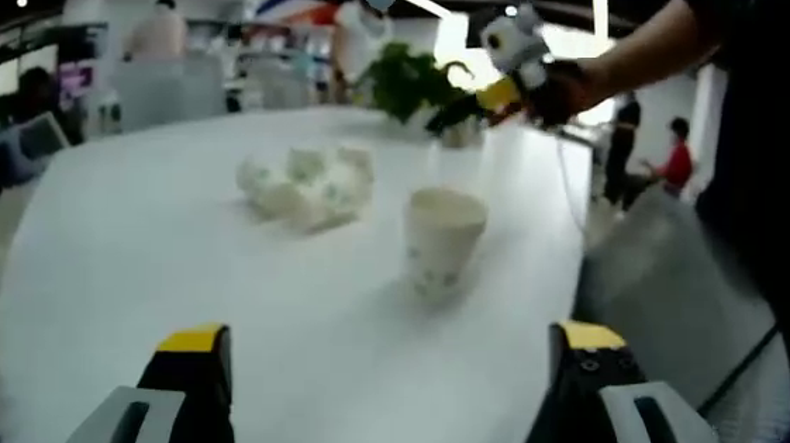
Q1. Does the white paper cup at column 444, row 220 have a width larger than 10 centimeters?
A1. No

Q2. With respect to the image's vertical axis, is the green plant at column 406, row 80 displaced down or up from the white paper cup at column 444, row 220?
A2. up

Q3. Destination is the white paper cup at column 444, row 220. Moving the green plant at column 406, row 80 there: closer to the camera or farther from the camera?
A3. closer

